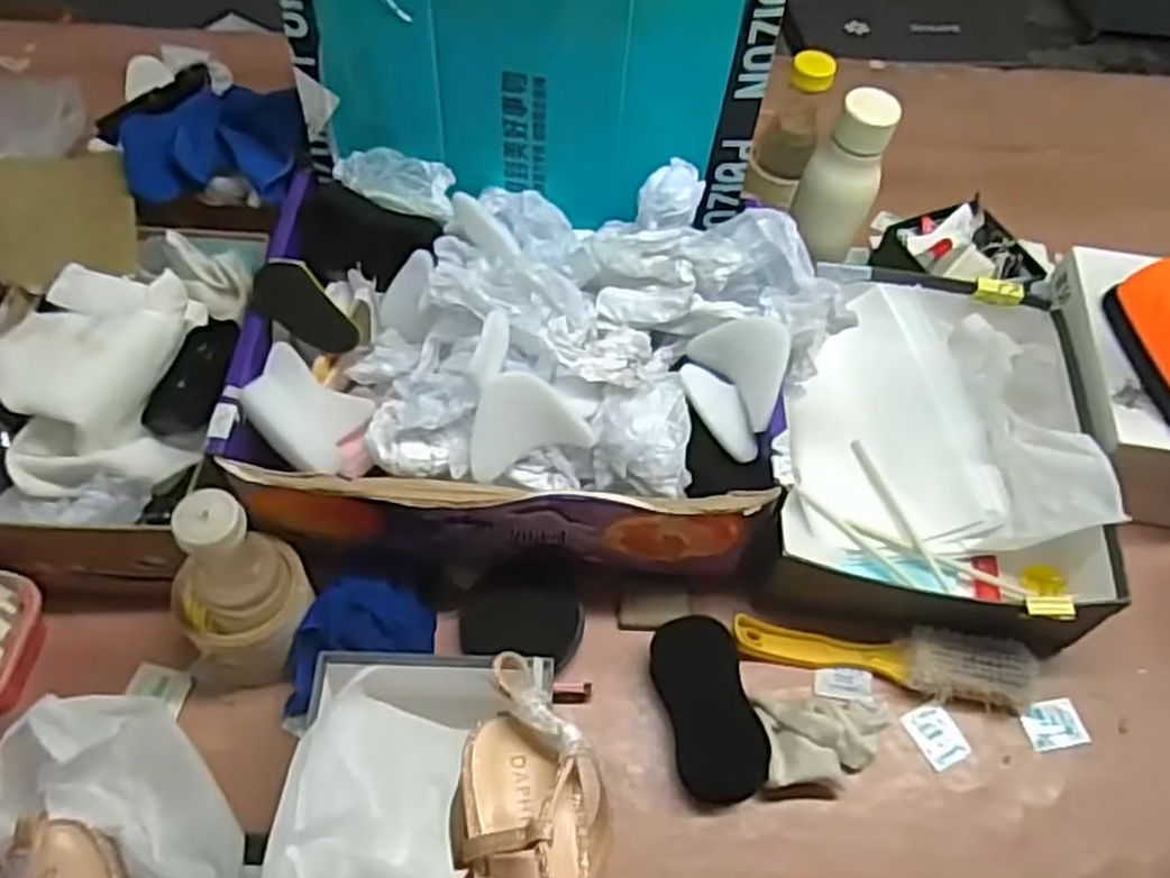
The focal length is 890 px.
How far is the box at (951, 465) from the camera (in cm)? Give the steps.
Edges: (929, 277), (929, 624)
Real size across the line of sight ≈ 29.2 cm
Size in pixels = 624 − 277 = 347 px
Depth = focal length × real size ÷ size in pixels = 890 × 29.2 ÷ 347 = 74.9 cm
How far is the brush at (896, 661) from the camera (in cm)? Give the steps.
Edges: (732, 631), (1035, 679)
Real size across the line of sight ≈ 23.5 cm
Size in pixels = √((1035 − 732)² + (679 − 631)²) = 307 px
Depth = focal length × real size ÷ size in pixels = 890 × 23.5 ÷ 307 = 68.1 cm
